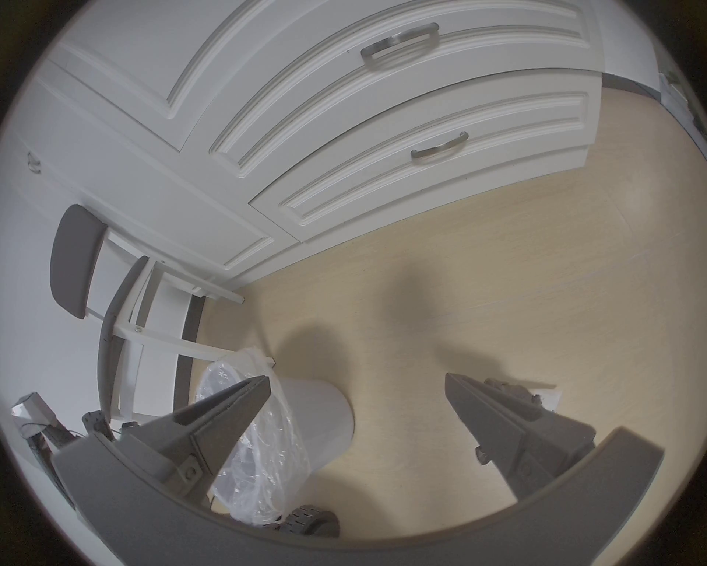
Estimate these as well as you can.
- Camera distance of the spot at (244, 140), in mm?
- 250 mm
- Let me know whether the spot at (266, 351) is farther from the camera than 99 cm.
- Nope
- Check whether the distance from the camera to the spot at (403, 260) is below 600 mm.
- Yep
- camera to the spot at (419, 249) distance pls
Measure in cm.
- 41.6 cm
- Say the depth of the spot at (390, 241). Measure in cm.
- 46.5 cm
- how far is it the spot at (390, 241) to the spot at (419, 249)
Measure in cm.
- 8.0 cm
